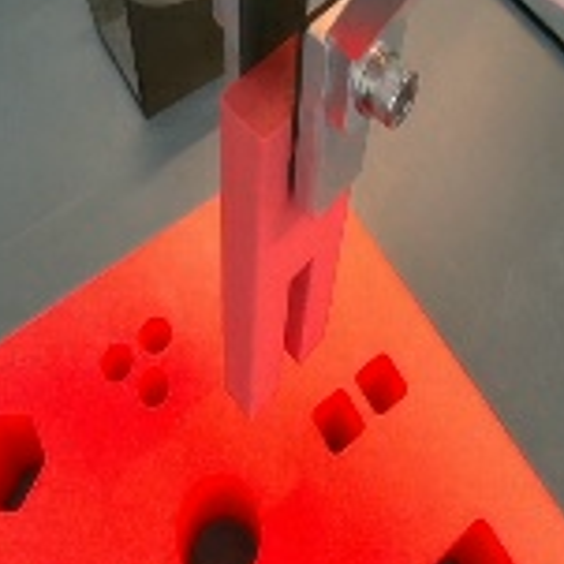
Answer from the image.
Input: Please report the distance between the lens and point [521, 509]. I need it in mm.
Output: 247 millimeters.
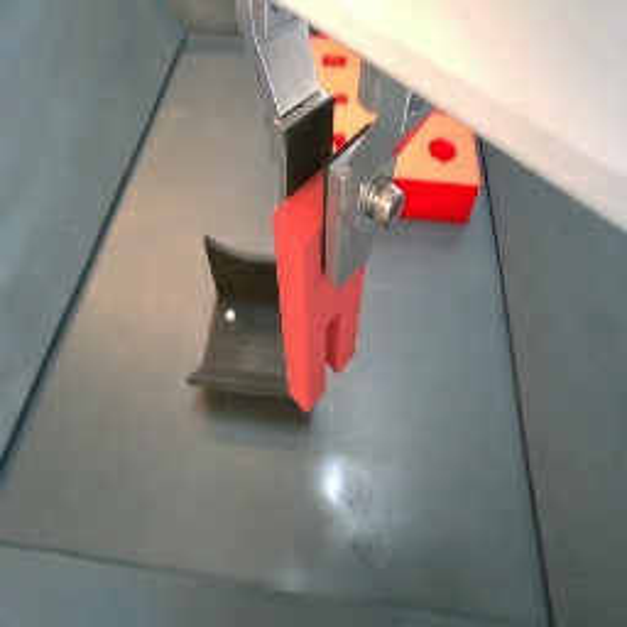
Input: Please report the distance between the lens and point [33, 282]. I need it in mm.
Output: 414 millimeters.
